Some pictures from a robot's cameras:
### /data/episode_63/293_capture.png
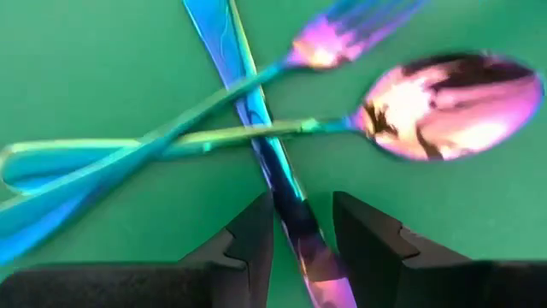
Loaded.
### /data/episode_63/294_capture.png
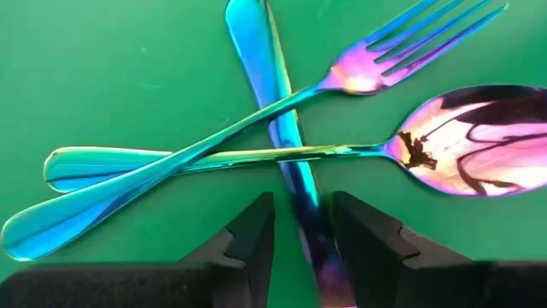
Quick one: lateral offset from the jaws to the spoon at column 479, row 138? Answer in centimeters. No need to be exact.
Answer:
right: 6
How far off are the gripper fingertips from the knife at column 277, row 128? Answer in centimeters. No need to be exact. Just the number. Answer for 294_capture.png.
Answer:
3
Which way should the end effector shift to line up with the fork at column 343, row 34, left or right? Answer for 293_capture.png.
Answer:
right
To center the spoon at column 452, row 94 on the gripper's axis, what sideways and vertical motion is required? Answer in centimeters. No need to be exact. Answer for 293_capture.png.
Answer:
right: 5, then up: 4
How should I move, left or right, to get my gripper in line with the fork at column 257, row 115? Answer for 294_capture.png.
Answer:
left
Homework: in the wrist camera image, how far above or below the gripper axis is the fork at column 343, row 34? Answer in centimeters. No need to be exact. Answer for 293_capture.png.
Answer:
up: 6
